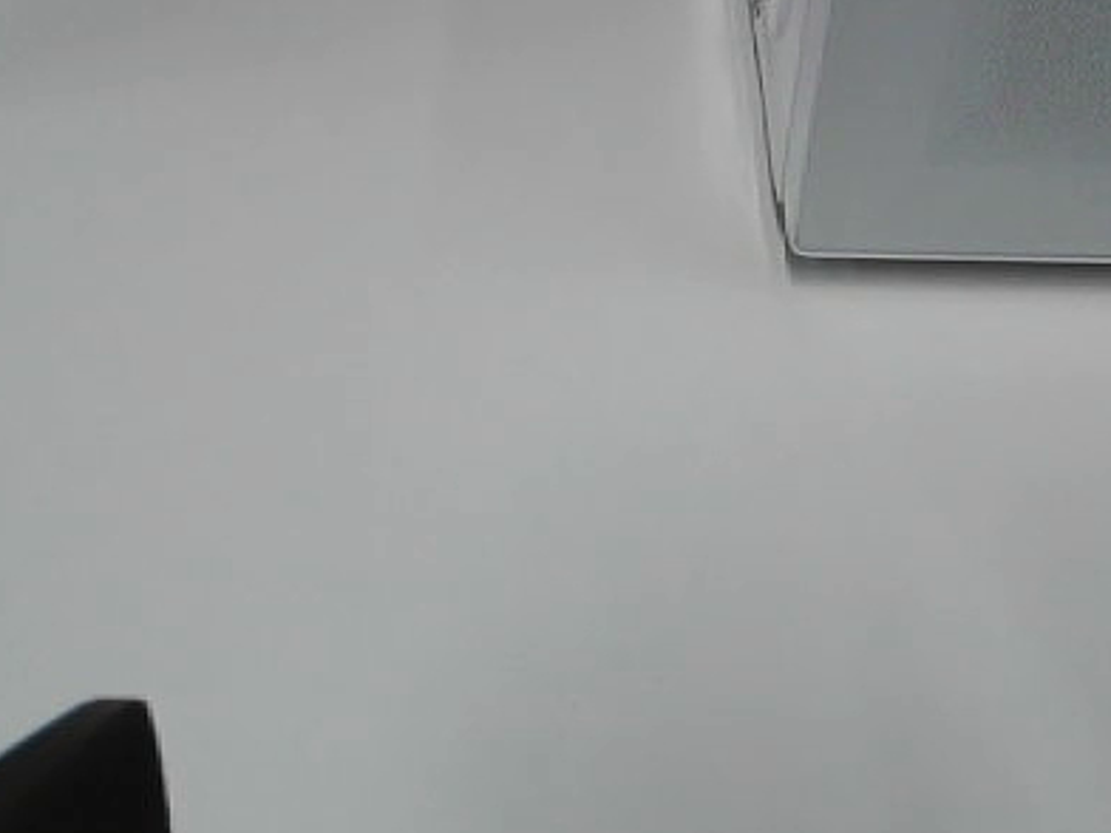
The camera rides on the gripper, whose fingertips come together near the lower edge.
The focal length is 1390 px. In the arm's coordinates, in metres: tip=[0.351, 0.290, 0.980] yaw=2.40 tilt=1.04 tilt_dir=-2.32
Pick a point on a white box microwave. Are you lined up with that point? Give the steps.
White box microwave: pixel (1061, 35)
Where the gripper would land, going straight down: below the image
Error right in the image ~ 0.128 m
Error up in the image ~ 0.329 m
Image right, in the arm's axes = (cos(yaw), sin(yaw)) = (cos(2.40), sin(2.40)) = (-0.737, 0.675)
Image up, in the arm's axes = (-sin(yaw), cos(yaw)) = (-0.675, -0.737)
Move = error right * image right + error up * image up = 0.128 * (-0.737, 0.675) + 0.329 * (-0.675, -0.737) = (-0.316, -0.156) m
Target = tip + move = (0.351, 0.290) + (-0.316, -0.156) = (0.035, 0.134) m
Length of the move = sqrt((-0.316)**2 + (-0.156)**2) = 0.352 m
Lined up (within 0.02 m)? 0.352 >= 0.02, so no
